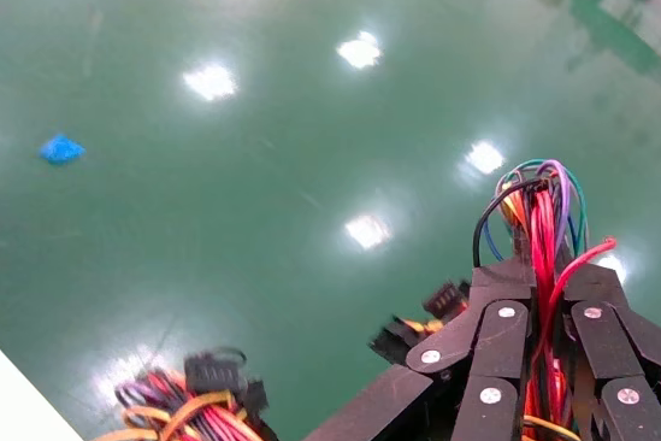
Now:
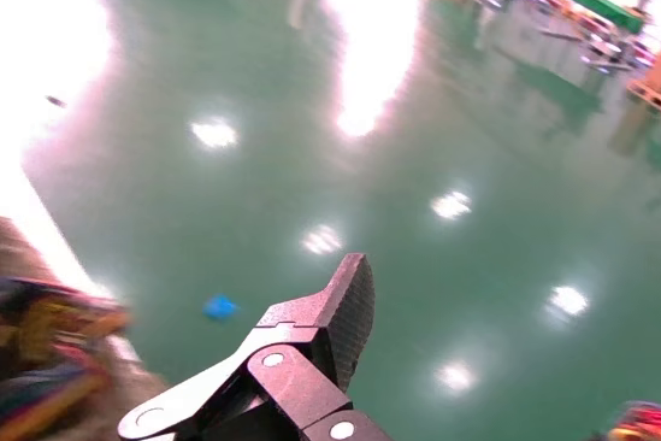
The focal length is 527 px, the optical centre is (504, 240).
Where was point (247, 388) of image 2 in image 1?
on the gripper
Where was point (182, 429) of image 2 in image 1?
on the gripper
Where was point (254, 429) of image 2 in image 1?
on the gripper
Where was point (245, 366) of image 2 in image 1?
on the gripper
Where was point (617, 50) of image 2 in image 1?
out of view
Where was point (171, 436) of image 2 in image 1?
on the gripper
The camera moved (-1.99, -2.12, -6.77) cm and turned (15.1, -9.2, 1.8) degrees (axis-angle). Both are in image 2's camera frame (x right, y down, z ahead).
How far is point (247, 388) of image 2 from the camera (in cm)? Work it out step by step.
Same point in image 1: it moves with the camera, so can't triangulate
Depth ≈ 9.9 cm
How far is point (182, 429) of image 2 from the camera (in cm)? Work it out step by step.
Same point in image 1: it moves with the camera, so can't triangulate
Depth ≈ 8.6 cm
